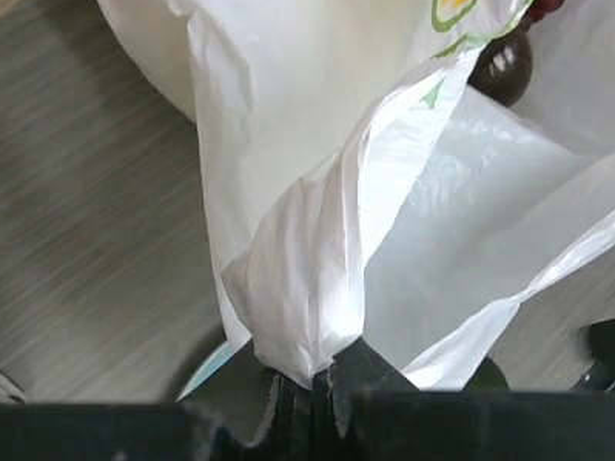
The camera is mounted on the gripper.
Prompt: What is the distance between the camera and the grey table at [28, 215]?
Response: About 29.6 cm

Prompt: Give the depth of point [301, 105] relative to the camera.
Response: About 22.3 cm

Prompt: Can you see whether point [91, 363] or point [594, 262] is farther from the camera?
Response: Point [594, 262]

Prompt: Compared with point [165, 170], is point [267, 116] closer to the camera?
Response: Yes

